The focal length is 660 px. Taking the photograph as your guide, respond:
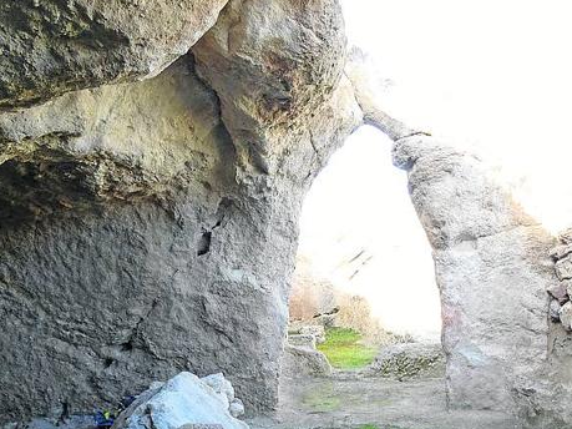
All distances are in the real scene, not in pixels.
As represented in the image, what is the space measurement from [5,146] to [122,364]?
5.57 feet

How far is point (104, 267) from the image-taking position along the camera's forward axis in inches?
153

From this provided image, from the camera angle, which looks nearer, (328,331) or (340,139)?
(340,139)

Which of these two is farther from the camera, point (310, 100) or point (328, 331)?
point (328, 331)

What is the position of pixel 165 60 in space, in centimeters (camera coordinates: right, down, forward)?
(-41, -52, 223)

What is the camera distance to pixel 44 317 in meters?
3.78

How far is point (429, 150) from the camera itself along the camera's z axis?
17.6 ft

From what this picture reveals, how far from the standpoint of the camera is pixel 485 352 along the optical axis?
4.64 meters

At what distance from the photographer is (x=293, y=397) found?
5773mm

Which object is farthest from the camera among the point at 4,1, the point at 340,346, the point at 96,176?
the point at 340,346

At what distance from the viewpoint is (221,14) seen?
3.11 meters

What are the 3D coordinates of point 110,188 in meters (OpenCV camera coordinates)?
(-0.95, -0.14, 3.56)

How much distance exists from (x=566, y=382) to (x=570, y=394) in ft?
0.33

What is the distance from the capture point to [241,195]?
4116 mm

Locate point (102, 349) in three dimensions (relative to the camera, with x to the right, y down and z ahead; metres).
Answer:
(-1.08, 0.80, 3.89)

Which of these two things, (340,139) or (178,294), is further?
(340,139)

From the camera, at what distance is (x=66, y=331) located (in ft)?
12.5

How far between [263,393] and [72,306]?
1.28 m

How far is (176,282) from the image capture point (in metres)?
4.00

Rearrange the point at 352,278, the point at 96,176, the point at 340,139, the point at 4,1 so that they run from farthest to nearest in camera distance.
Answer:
the point at 352,278
the point at 340,139
the point at 96,176
the point at 4,1

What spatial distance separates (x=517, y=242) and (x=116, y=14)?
3610 millimetres

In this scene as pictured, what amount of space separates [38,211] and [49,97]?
166cm

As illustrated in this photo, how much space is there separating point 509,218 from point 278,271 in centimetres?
179
